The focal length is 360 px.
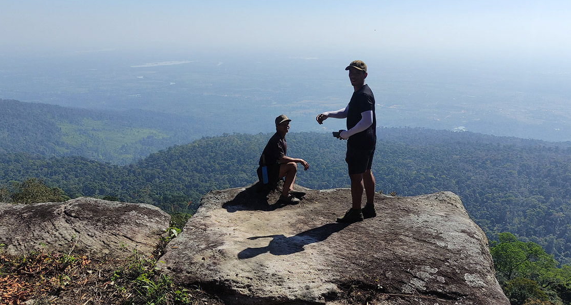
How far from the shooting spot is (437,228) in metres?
5.26

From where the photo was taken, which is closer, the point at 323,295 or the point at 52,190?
the point at 323,295

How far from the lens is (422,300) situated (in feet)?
12.1

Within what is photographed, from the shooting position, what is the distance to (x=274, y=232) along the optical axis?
5.30 metres

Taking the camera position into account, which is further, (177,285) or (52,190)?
(52,190)

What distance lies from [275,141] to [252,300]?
3.32 metres

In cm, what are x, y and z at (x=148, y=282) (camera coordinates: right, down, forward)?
(-144, 136, 373)

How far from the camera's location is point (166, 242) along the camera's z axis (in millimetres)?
4905

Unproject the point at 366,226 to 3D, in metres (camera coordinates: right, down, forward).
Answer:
(1.21, 1.11, 5.42)

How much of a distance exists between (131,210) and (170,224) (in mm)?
640

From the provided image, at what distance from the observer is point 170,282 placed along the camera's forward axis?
372cm

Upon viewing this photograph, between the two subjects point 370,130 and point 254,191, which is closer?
point 370,130

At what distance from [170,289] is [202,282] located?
326mm

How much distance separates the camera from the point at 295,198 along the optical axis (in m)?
6.77

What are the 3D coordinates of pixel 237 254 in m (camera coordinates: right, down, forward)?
(-0.58, 1.21, 4.26)

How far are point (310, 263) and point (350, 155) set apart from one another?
181 centimetres

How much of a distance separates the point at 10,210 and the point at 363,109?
5.33 metres

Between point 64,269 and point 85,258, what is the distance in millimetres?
261

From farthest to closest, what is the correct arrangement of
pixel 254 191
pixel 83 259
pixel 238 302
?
1. pixel 254 191
2. pixel 83 259
3. pixel 238 302

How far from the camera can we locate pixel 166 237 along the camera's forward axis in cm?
504

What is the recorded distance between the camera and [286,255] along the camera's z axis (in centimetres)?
435

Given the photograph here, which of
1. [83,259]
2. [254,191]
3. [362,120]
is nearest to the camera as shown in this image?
[83,259]

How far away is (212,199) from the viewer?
6637 mm
